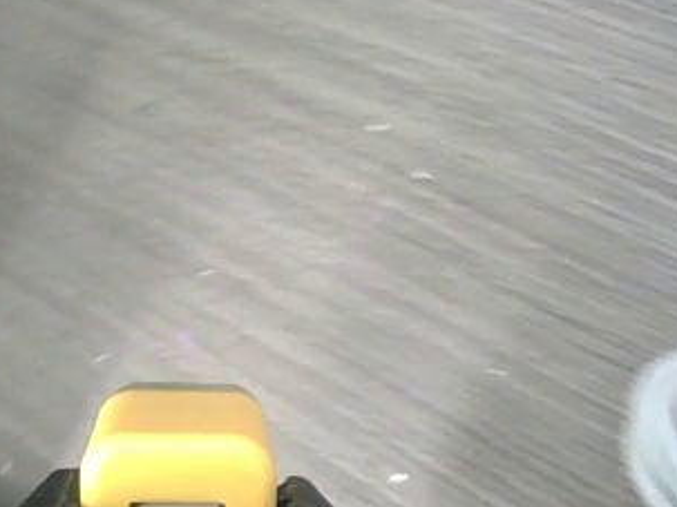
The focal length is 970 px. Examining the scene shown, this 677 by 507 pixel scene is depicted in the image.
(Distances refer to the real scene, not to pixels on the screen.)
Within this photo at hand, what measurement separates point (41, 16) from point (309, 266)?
0.510 feet

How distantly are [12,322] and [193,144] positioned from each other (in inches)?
3.71

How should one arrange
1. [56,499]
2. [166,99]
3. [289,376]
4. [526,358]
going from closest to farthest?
1. [56,499]
2. [526,358]
3. [289,376]
4. [166,99]

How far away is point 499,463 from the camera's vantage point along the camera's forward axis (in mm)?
272

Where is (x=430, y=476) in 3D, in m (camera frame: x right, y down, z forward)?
(0.026, 0.064, 0.277)

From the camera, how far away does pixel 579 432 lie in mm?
266

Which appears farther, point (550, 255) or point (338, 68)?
point (338, 68)

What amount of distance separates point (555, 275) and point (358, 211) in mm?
63

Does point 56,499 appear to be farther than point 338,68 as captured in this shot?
No

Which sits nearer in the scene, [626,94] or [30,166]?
[626,94]

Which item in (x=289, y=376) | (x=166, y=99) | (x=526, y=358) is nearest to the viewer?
(x=526, y=358)

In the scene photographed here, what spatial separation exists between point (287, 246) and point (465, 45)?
0.261 feet

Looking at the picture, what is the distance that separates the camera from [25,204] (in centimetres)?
35.4

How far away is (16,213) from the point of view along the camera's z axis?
0.354 meters

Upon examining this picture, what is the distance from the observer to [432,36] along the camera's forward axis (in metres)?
0.310

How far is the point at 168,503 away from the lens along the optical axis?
119 millimetres

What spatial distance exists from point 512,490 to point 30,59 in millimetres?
239

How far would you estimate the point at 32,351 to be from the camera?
0.338 m

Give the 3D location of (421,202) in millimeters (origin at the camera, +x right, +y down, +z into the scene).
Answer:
(23, -15, 298)

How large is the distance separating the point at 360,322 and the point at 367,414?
0.028 metres

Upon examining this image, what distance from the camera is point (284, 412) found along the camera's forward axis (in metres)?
0.298

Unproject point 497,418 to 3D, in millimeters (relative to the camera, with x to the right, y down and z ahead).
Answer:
(43, 46, 275)

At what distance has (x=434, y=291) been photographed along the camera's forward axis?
0.290 m
